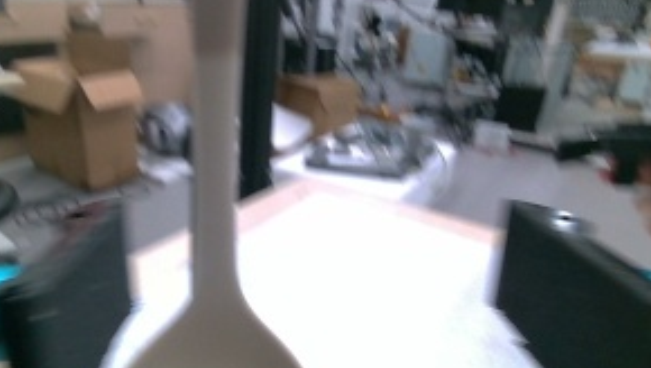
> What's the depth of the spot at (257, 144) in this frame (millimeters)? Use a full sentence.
From where the picture was taken, the spot at (257, 144) is about 1568 millimeters away.
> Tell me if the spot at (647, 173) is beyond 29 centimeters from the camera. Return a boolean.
True
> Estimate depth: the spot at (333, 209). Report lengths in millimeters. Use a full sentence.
The spot at (333, 209) has a depth from the camera of 694 millimeters.
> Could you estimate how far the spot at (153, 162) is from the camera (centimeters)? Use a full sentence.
The spot at (153, 162) has a depth from the camera of 257.1 centimeters.
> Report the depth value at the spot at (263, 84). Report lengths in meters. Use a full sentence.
The spot at (263, 84) has a depth from the camera of 1.505 meters.
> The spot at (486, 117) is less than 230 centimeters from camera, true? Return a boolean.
False
